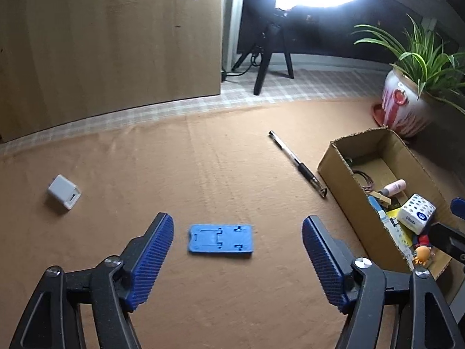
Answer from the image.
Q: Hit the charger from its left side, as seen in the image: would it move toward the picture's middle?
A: Yes.
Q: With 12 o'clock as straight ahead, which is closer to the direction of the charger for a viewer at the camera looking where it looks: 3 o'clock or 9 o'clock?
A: 9 o'clock.
